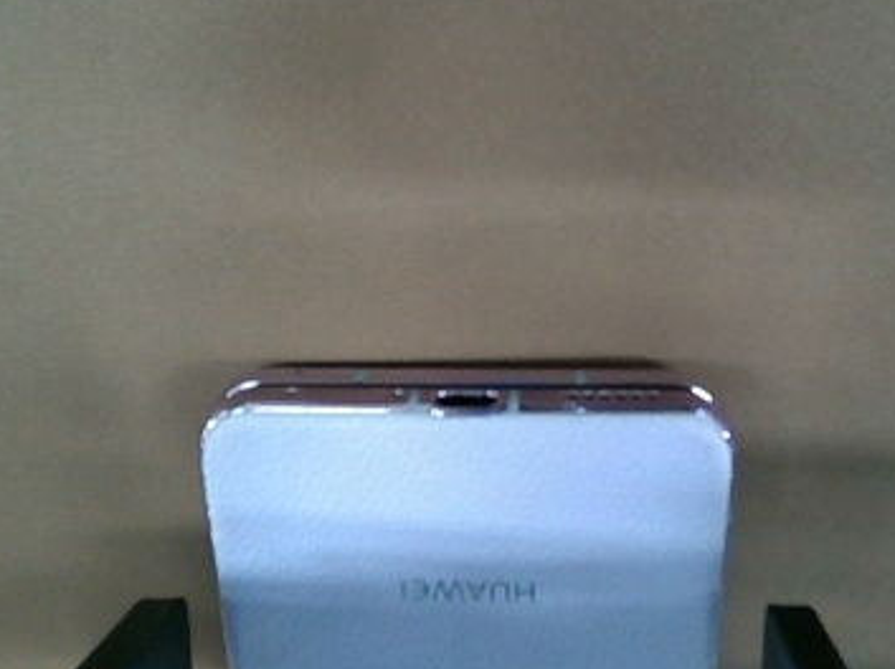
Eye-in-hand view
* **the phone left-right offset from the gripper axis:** left: 0.1 centimeters
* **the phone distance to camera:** 14.2 centimeters
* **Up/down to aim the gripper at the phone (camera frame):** up
